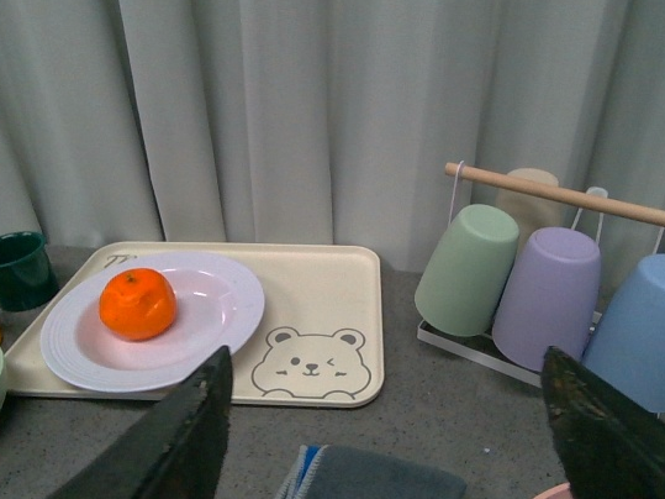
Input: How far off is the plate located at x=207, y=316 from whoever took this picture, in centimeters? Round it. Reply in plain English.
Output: The plate located at x=207, y=316 has a depth from the camera of 55 centimeters.
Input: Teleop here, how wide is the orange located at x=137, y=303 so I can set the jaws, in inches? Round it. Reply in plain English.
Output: The physical width of the orange located at x=137, y=303 comes out to 3 inches.
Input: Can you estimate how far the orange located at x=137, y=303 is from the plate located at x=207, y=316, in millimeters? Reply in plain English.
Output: The plate located at x=207, y=316 and the orange located at x=137, y=303 are 84 millimeters apart.
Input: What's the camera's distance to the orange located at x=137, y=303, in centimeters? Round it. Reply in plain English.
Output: The estimated depth of the orange located at x=137, y=303 from the camera is 49 centimeters.
